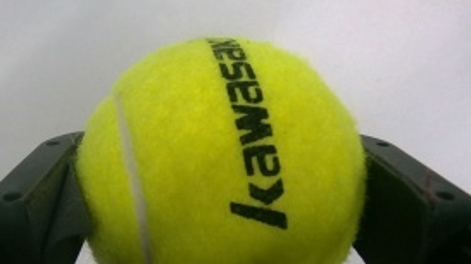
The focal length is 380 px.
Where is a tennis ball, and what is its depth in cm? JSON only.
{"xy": [219, 157], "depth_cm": 6.8}
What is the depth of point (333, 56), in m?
0.185
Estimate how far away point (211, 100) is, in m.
0.072
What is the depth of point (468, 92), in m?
0.201
